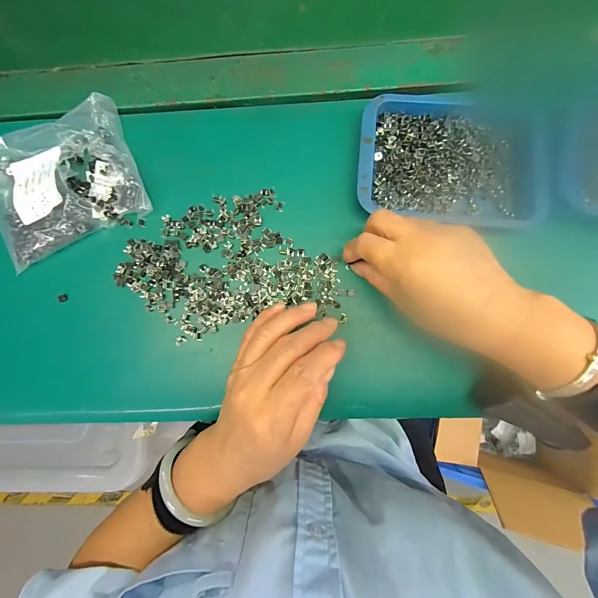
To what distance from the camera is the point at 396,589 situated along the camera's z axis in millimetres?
202

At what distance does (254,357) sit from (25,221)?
24.7 centimetres

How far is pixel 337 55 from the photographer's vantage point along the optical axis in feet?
0.952

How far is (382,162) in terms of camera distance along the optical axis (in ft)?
0.911

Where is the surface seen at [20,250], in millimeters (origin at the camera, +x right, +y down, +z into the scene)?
(-263, -47, 266)

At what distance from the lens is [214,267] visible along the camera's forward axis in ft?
0.913

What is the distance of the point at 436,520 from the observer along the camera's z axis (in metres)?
0.242

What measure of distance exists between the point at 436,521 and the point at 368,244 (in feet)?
0.676

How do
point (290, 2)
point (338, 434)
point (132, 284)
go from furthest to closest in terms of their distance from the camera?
point (338, 434)
point (290, 2)
point (132, 284)

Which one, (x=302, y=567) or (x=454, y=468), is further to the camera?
(x=454, y=468)

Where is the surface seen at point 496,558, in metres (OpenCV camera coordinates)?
(0.125, 0.164, 0.219)

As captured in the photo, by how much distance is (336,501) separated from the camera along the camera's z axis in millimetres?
270

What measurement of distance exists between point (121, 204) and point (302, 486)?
1.001ft

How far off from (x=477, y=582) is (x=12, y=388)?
51.16 inches

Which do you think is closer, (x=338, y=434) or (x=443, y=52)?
(x=443, y=52)

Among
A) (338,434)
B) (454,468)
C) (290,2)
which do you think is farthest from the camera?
(454,468)

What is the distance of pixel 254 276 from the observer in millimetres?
275

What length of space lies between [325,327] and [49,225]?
26.7 cm

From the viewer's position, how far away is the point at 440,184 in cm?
27.8

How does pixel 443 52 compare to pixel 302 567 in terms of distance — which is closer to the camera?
pixel 302 567

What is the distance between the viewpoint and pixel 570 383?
0.199 meters

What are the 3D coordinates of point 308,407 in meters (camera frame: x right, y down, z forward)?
(0.005, 0.074, 0.220)

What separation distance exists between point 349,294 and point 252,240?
0.102 metres
